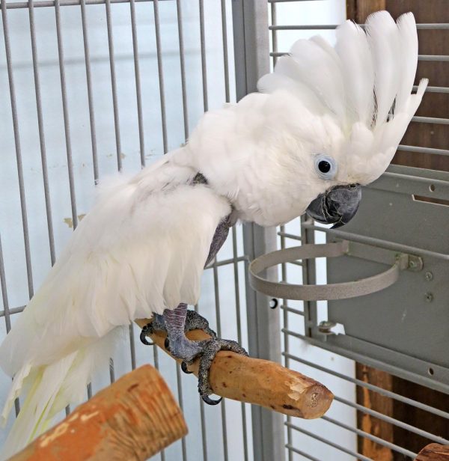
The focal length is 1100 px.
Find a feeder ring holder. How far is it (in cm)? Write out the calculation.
Pixel: (328, 288)
Endpoints: (251, 276), (421, 266)
Span in pixels = √((421 − 251)² + (276 − 266)²) = 170 px
Real span ≈ 14.0 cm
Distance = focal length × real span / span in pixels = 1100 × 14.0 / 170 = 90.6 cm
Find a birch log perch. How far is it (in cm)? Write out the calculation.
Pixel: (260, 382)
Endpoints: (135, 322), (328, 407)
Span in pixels = √((328 − 135)² + (407 − 322)²) = 211 px
Real span ≈ 14.8 cm
Distance = focal length × real span / span in pixels = 1100 × 14.8 / 211 = 77.2 cm
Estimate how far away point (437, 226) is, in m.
0.902
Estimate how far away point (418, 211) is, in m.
0.917
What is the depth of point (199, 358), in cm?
89.4
